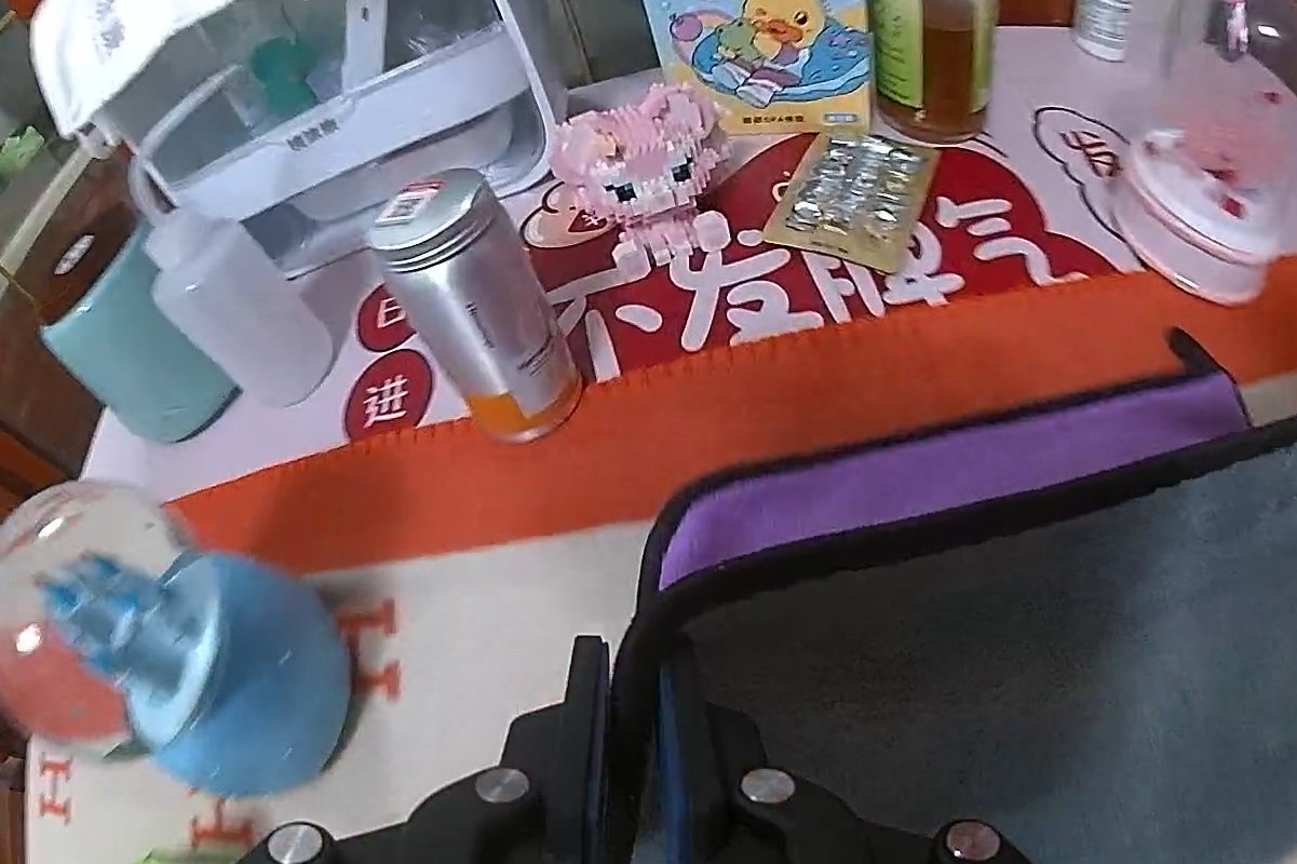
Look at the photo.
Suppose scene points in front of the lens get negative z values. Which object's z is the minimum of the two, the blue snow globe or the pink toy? The pink toy.
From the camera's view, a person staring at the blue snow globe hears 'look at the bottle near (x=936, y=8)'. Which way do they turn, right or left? Right.
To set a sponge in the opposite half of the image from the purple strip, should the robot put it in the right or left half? Left.
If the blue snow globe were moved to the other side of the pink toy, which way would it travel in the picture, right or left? Right.
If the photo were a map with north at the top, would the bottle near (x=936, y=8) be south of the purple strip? No.
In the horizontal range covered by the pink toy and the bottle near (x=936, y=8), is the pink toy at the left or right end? Left.
